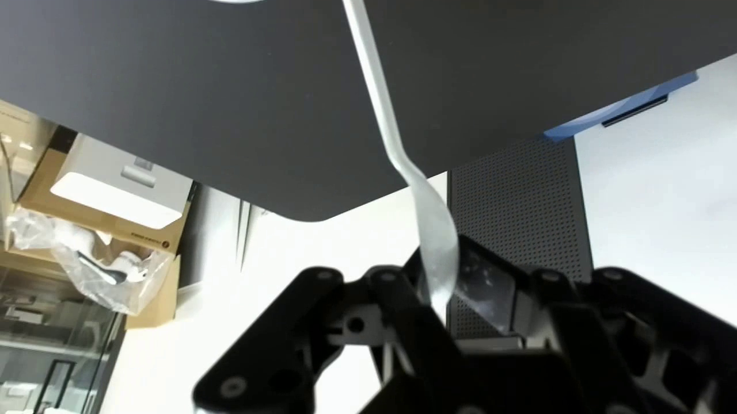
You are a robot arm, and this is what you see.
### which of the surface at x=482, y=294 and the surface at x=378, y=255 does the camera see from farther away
the surface at x=378, y=255

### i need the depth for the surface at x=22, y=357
3.01 m

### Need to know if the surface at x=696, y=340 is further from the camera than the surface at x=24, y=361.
no

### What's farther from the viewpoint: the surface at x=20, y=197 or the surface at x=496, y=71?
the surface at x=20, y=197

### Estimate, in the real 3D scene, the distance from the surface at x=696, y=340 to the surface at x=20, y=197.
1.98 m

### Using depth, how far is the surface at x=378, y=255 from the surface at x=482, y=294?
1.08 m

